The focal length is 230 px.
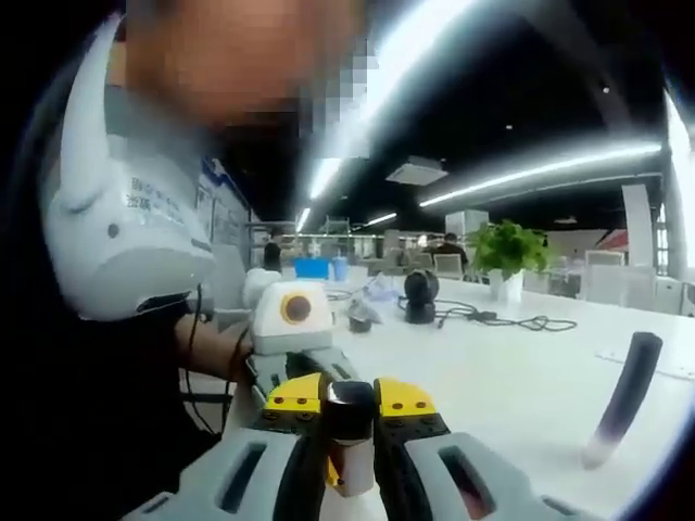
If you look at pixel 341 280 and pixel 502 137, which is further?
pixel 502 137

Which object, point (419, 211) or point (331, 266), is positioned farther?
point (419, 211)

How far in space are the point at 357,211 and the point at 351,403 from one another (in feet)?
20.138

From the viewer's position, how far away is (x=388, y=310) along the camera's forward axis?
0.728 metres

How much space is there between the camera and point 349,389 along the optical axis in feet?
0.313

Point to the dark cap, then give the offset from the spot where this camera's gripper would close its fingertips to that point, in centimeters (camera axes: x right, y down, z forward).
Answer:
(350, 410), offset (-1.5, 0.6, -4.2)

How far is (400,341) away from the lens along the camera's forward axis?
462 millimetres

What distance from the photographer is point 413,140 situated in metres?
3.174

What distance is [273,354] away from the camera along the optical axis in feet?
0.614

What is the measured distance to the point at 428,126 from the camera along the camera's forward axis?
273.1cm

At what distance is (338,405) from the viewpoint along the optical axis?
8.6cm

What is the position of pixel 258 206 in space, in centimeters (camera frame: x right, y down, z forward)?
(-267.5, -161.7, 561.8)

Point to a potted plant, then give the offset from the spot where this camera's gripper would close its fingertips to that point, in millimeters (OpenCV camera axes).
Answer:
(508, 250), offset (528, -117, 580)

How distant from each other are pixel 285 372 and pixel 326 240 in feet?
19.630

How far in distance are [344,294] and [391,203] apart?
17.145 ft

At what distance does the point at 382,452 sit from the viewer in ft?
0.188

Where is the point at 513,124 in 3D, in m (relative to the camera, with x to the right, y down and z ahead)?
(2.058, -1.916, 2.129)

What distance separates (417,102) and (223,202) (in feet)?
11.843

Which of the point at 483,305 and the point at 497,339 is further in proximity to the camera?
the point at 483,305
